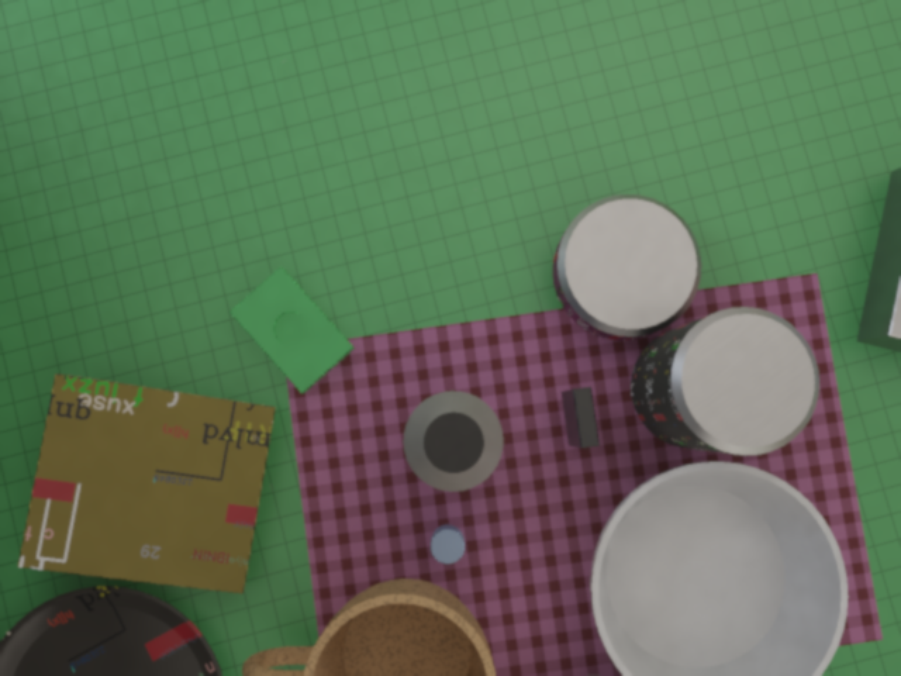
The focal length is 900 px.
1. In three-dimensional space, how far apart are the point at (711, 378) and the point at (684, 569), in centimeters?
15.4 cm
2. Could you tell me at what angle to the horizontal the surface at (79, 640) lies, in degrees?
0 degrees
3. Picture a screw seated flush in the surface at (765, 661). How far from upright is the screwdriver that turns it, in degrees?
70 degrees
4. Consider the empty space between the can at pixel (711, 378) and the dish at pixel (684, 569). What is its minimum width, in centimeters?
0.6 cm
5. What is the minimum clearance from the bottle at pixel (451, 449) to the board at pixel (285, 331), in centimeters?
5.5 cm
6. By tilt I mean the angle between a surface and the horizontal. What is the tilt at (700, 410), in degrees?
1 degree
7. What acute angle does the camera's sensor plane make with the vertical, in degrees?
85 degrees
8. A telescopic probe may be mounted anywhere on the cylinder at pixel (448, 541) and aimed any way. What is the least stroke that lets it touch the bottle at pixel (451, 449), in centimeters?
2.6 cm
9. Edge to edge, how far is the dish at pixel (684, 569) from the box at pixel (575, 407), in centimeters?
3.2 cm
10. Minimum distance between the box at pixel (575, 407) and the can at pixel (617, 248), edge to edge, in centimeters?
3.5 cm
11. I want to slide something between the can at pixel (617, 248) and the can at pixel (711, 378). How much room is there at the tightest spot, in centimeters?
0.3 cm
